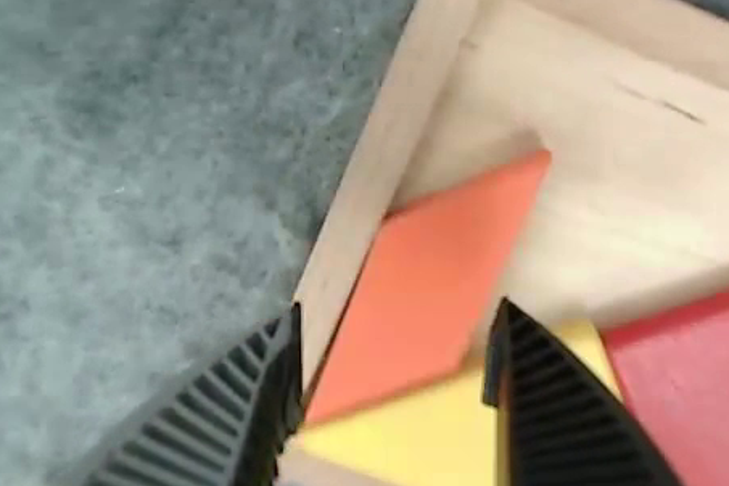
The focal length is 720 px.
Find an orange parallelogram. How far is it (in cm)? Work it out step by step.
Position in the image: (430, 282)
Edge pixels: (366, 261), (484, 312)
Span in pixels = √((484 - 366)² + (312 - 261)²) = 129 px
Real span ≈ 2.6 cm
Distance from the camera = focal length × real span / span in pixels = 720 × 2.6 / 129 = 14.5 cm
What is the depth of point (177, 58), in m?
0.144
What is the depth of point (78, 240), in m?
0.158
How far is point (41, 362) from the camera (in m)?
0.168
